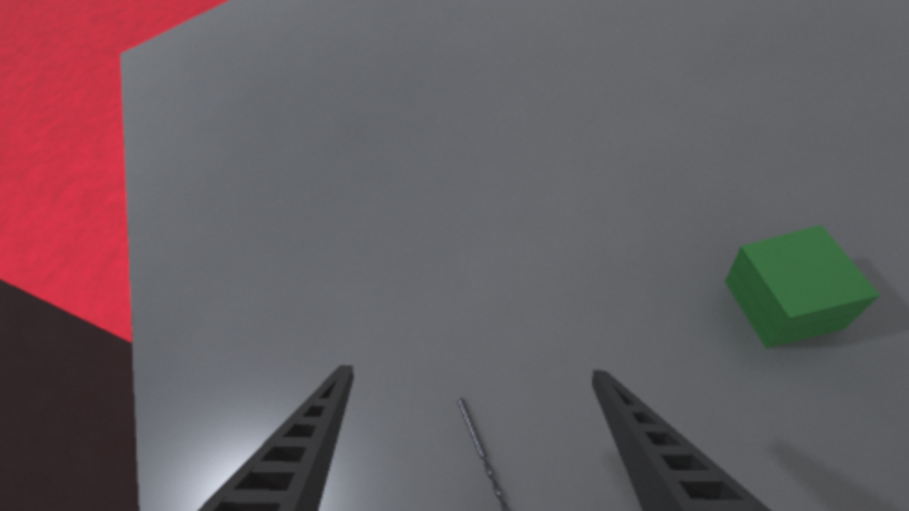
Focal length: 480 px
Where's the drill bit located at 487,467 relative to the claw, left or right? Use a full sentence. Measured against the claw, the drill bit located at 487,467 lies right.
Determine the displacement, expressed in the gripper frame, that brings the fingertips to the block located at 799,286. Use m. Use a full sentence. The hand-frame displacement from the fingertips to the block located at 799,286 is 0.134 m right, 0.006 m up and 0.051 m forward.
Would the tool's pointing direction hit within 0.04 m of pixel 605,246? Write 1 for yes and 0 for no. 0
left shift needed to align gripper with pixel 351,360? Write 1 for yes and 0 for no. 1
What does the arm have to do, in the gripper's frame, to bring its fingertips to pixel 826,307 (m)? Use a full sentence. I can touch pixel 826,307 with my fingertips by moving 0.140 m right, 0.002 m up and 0.043 m forward.
